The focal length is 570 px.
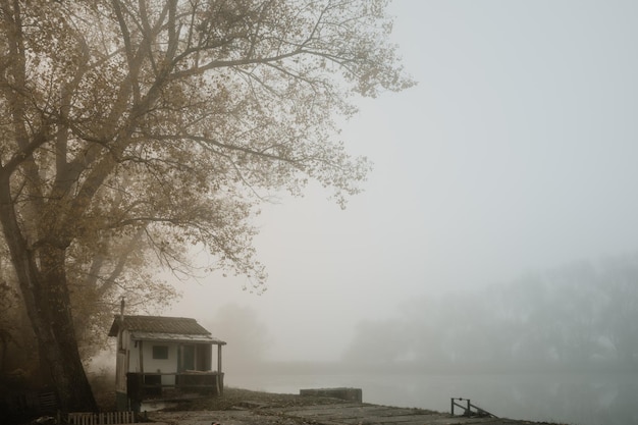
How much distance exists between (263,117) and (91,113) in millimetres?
7228

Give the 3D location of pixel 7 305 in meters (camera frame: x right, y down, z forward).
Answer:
(-17.13, 5.10, 31.38)

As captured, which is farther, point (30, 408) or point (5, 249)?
point (5, 249)

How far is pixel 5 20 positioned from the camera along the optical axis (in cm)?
1567

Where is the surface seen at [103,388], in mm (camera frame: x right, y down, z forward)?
(-12046, 9853, 31875)

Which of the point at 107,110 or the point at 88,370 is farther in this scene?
the point at 88,370

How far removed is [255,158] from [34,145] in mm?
7423

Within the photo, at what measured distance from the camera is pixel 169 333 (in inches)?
1021

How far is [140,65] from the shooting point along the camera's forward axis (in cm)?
1872

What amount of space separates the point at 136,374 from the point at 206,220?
321 inches

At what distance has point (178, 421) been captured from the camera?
17.5m

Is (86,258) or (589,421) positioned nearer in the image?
(86,258)

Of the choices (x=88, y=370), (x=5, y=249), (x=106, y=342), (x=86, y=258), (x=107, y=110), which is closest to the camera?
(x=107, y=110)

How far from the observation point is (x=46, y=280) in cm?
1867

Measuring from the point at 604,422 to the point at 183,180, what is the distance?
28.8 meters

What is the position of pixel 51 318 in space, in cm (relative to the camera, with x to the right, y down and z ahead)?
(-863, 342, 1839)

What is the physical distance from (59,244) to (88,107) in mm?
4752

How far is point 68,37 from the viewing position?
16094 mm

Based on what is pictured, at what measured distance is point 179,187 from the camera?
21.1 meters

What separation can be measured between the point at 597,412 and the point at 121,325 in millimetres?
30772

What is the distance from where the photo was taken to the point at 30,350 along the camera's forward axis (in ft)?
99.1

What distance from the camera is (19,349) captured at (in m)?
30.6

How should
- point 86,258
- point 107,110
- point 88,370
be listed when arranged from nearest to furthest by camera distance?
1. point 107,110
2. point 86,258
3. point 88,370
